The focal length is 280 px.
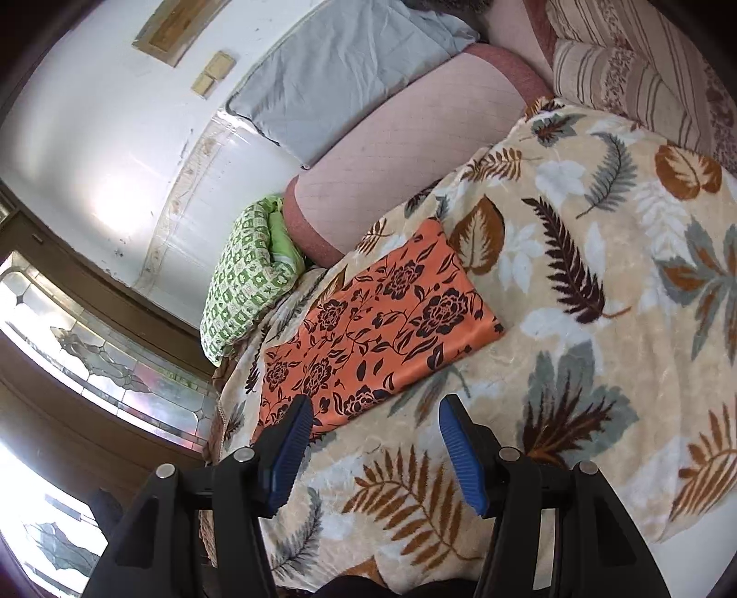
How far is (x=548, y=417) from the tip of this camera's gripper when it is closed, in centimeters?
17.7

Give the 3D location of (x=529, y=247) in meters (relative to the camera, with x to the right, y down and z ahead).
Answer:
(0.202, -0.100, 0.319)

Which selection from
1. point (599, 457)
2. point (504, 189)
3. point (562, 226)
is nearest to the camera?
point (599, 457)

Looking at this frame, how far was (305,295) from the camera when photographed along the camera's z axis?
73.4 cm

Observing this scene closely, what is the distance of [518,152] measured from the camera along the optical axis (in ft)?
1.299

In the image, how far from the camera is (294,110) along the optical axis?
0.589m

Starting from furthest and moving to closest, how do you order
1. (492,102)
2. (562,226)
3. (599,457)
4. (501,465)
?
(492,102)
(562,226)
(599,457)
(501,465)

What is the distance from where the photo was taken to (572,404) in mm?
191

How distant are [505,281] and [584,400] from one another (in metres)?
0.184

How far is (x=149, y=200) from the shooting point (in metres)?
0.814

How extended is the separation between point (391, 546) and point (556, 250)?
1.297 feet

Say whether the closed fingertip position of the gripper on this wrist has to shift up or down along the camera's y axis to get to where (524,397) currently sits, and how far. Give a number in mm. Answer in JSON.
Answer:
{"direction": "down", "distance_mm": 33}

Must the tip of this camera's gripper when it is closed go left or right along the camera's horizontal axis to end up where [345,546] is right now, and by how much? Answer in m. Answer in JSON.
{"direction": "left", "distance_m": 0.037}

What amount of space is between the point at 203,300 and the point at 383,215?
1.066m

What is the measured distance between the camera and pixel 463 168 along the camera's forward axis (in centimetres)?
50.3

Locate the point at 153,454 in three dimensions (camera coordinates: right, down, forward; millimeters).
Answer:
(-891, 526, 792)

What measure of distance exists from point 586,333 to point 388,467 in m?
0.259

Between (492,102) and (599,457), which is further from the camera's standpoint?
(492,102)

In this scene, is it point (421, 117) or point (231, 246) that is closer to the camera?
point (421, 117)

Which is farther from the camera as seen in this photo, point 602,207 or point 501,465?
point 602,207

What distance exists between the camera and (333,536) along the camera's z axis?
29.5 centimetres

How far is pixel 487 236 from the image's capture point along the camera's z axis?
1.251 feet

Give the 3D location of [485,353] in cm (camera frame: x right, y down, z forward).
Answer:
(12.4, 3.2, 29.6)

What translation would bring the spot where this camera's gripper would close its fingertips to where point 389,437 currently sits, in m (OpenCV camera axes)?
(0.019, 0.102, 0.197)

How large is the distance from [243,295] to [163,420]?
2.478 ft

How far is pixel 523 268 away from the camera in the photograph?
31.1cm

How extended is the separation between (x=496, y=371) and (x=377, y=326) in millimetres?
196
